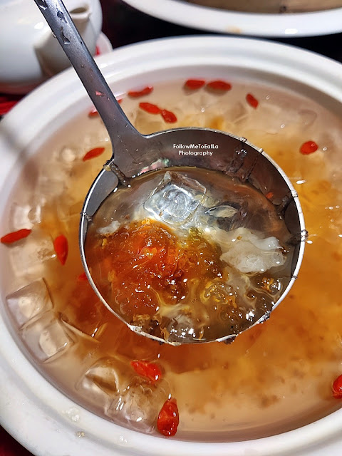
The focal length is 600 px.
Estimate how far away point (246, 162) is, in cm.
28.3
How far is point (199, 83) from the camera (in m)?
0.32
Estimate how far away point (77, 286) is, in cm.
28.3
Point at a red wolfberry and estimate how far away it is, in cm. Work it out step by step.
Location: (168, 418)
Endpoints: (166, 436), (172, 397)
Span in the image = √((172 − 166)² + (436 − 397)²) = 39 px
Actual span ≈ 1.6 cm
Depth = focal length × actual span ÷ span in the image = 600 × 1.6 ÷ 39 = 24.6 cm
